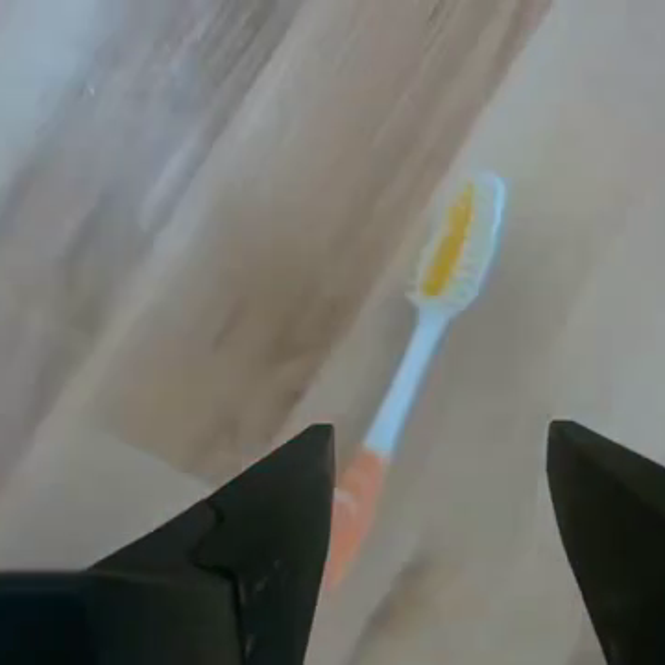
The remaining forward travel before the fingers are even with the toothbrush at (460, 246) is 3.8 centimetres.
